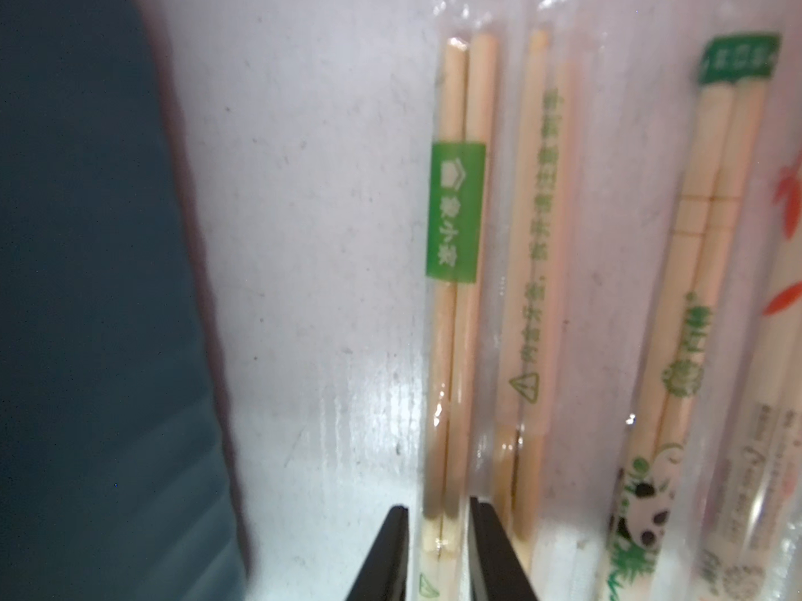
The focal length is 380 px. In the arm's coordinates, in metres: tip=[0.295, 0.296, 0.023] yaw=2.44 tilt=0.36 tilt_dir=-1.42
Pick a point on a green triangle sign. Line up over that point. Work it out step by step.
Green triangle sign: pixel (527, 384)
Spot straight below the gripper: (450, 518)
Gap right in the picture ≈ 0.017 m
Gap up in the picture ≈ 0.035 m
Picture right, in the arm's axes = (cos(yaw), sin(yaw)) = (cos(2.44), sin(2.44)) = (-0.764, 0.645)
Picture up, in the arm's axes = (-sin(yaw), cos(yaw)) = (-0.645, -0.764)
Move = gap right * picture right + gap up * picture up = 0.017 * (-0.764, 0.645) + 0.035 * (-0.645, -0.764) = (-0.036, -0.016) m
Target = tip + move = (0.295, 0.296) + (-0.036, -0.016) = (0.259, 0.280) m
Distance to move = sqrt((-0.036)^2 + (-0.016)^2) = 0.039 m
Lined up to begin with (within 0.02 m)? 0.039 >= 0.02, so no
